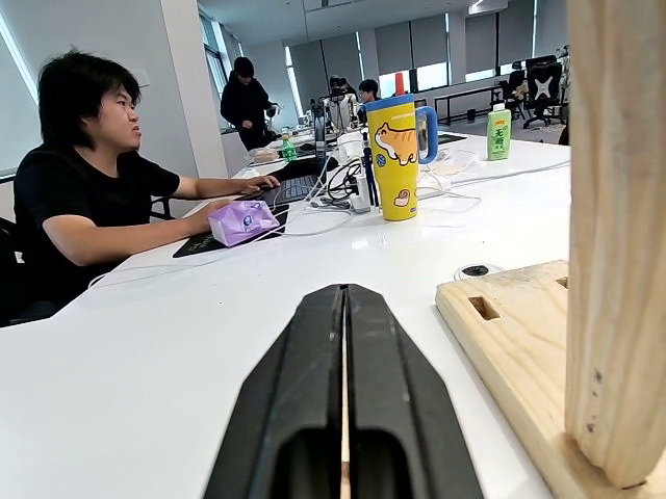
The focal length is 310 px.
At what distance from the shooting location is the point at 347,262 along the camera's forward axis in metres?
0.482

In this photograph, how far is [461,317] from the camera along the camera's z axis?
274 mm

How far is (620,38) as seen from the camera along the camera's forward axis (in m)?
0.085

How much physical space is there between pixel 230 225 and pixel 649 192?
650 millimetres

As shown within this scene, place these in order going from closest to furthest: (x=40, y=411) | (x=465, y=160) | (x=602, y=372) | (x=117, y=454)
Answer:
(x=602, y=372) < (x=117, y=454) < (x=40, y=411) < (x=465, y=160)

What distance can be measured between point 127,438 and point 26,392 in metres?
0.179

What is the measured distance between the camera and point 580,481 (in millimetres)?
148

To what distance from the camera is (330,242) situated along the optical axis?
570 mm

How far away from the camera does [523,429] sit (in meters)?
0.184

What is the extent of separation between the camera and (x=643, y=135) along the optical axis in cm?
8.9

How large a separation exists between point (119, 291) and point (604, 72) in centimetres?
65.7

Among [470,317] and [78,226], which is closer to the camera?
[470,317]

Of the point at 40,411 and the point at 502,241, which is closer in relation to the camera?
the point at 40,411

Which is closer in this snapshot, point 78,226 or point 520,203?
point 520,203

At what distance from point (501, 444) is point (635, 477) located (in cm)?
6.7

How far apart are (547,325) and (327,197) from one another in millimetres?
709

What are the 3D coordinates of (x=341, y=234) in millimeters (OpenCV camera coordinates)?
(4, -71, 600)

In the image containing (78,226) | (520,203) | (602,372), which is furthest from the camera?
(78,226)

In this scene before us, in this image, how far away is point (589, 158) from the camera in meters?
0.107

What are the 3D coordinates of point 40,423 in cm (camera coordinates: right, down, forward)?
(-27.6, 14.0, 28.6)

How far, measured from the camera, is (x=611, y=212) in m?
0.104

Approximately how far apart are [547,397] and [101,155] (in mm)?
1128

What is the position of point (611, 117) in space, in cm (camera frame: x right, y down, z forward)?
(8.2, -4.7, 9.5)
